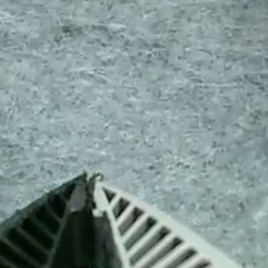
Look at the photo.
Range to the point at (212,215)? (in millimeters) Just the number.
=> 188
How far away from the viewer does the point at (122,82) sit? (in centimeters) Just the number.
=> 20.2
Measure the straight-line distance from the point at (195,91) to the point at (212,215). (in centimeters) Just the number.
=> 4.3
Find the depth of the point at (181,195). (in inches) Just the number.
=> 7.5
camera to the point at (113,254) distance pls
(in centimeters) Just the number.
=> 10.6
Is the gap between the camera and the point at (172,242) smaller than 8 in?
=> Yes.
